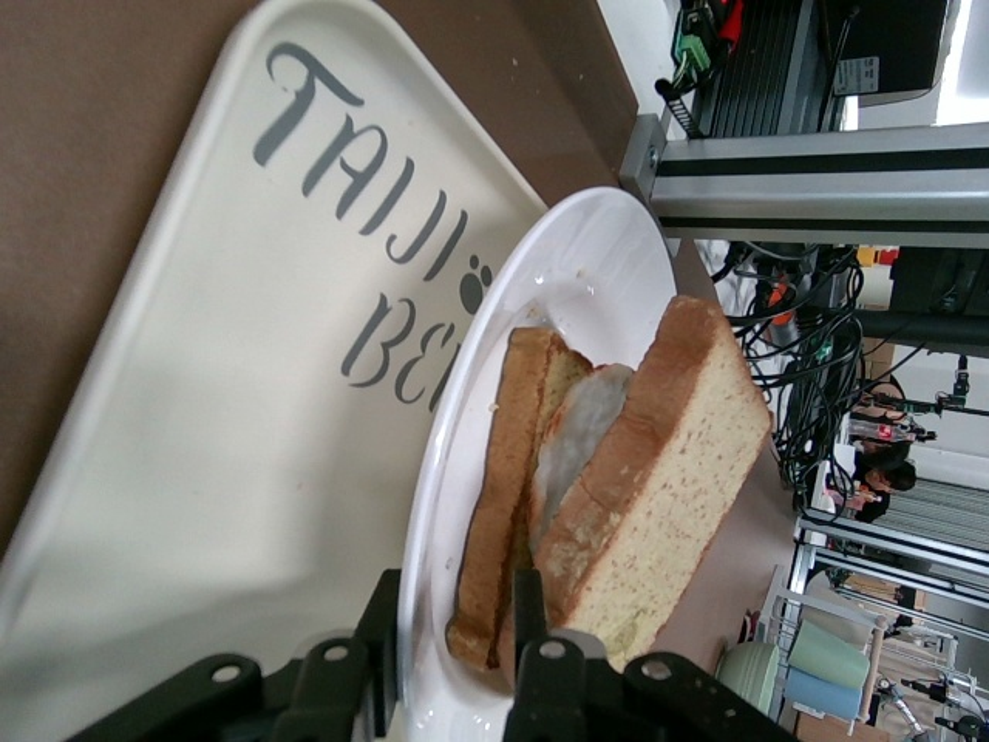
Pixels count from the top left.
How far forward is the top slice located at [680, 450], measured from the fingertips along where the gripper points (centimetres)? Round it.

Still 3 cm.

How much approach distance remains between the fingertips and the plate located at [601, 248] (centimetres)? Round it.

Still 6 cm.

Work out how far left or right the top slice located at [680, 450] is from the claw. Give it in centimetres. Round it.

7 cm to the right, more or less.

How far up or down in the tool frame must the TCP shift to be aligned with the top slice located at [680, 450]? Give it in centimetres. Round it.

Shift 4 cm up.

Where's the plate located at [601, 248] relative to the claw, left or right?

Pretty sure it's right.

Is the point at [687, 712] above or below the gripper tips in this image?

In the image, the point at [687, 712] is below the gripper tips.

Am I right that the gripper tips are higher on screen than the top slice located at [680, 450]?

No.

